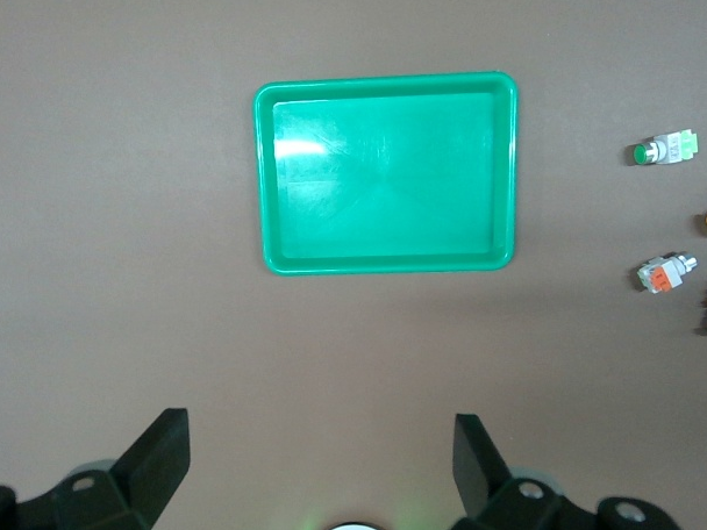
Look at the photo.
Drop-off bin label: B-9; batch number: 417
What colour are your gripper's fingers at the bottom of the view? Black
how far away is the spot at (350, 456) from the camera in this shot roughly 0.693 m
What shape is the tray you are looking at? Rectangular with rounded corners
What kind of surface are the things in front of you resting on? They are resting on a plain, smooth, greyish-brown surface.
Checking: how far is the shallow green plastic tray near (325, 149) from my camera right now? roughly 0.608 m
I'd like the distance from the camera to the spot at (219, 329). roughly 0.662 m
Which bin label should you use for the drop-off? The drop-off bin label is B-9.
